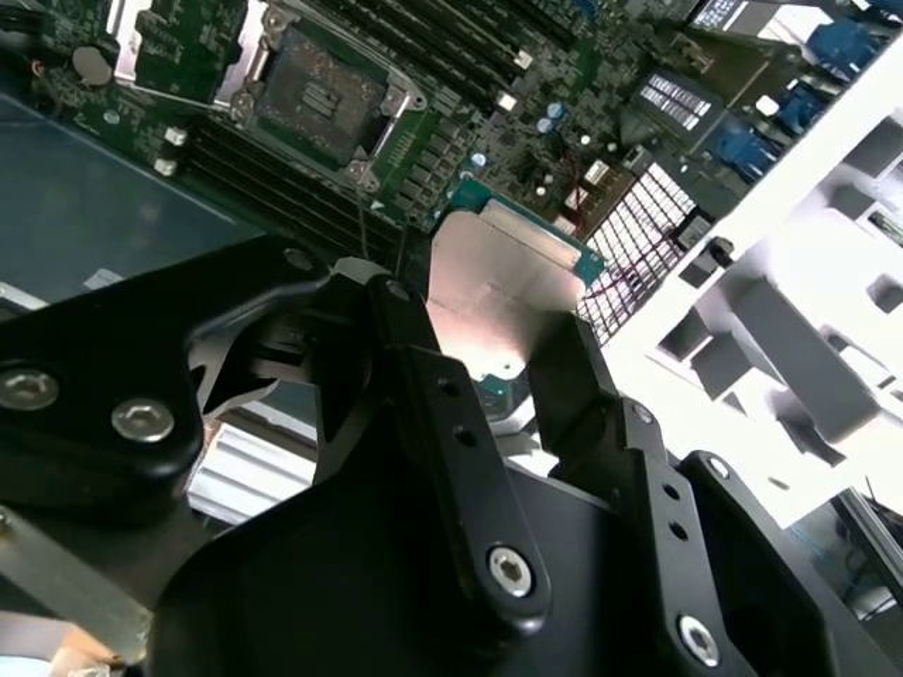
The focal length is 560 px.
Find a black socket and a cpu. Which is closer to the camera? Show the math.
Black socket: at (326, 92), depth ≈ 30.6 cm
Cpu: at (508, 282), depth ≈ 14.4 cm
Compare the depths: 14.4 < 30.6
Closer: cpu
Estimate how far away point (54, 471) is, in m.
0.057
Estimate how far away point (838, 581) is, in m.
1.907
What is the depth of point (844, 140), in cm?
17.0
